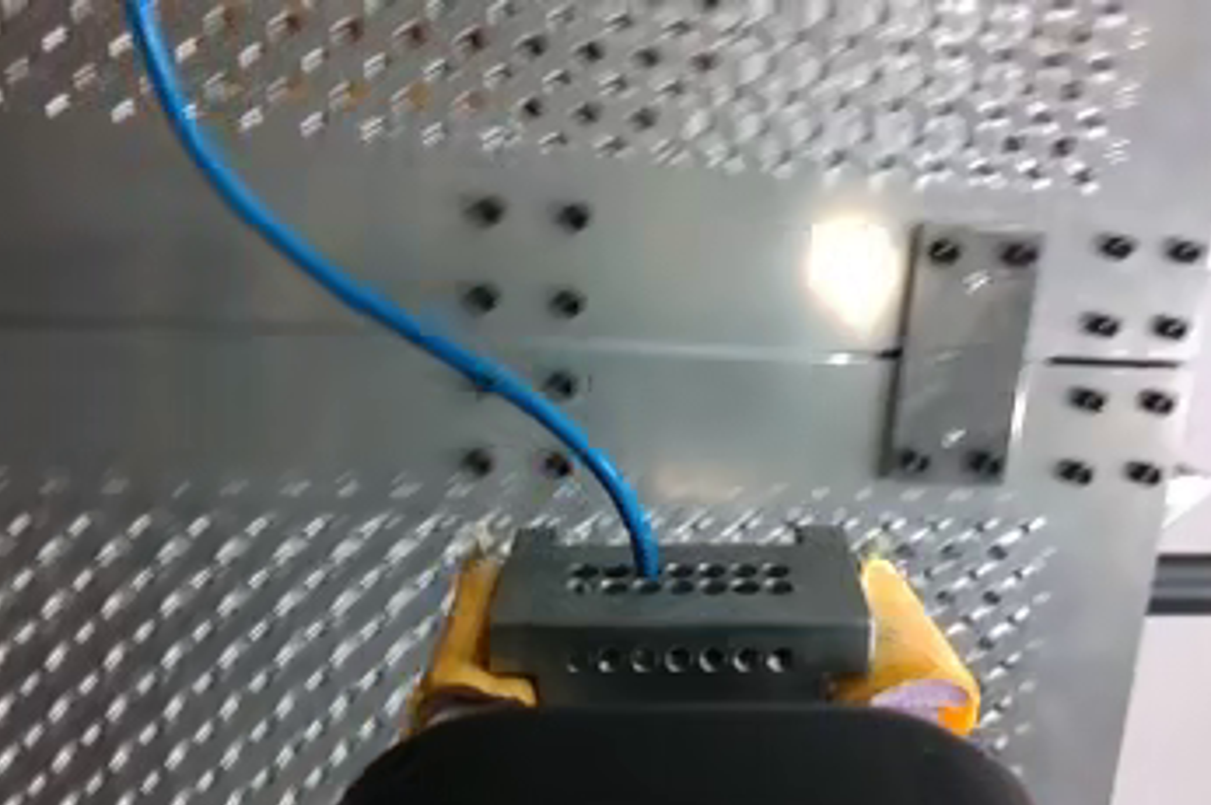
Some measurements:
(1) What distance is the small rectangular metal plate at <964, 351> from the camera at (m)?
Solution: Looks like 0.407 m.
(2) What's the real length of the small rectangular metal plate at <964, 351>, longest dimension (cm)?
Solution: It's about 9.8 cm long.
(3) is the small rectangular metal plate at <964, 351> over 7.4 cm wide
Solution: no
